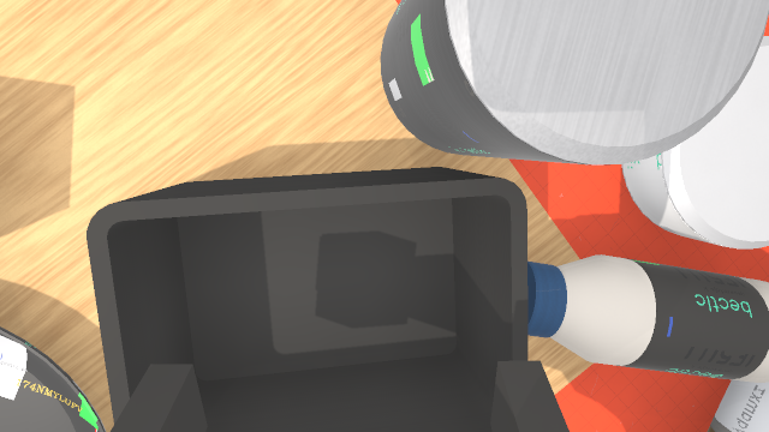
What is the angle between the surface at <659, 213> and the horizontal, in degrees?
90 deg

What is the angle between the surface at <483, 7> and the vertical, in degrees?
90 deg

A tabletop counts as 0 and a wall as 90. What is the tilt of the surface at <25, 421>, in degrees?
0 deg

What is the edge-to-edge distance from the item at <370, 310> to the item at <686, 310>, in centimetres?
1.3 centimetres

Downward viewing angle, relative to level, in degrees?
79 deg

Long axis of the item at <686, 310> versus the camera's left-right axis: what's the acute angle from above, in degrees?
10 deg

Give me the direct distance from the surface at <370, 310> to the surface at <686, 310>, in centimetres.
12.5 centimetres

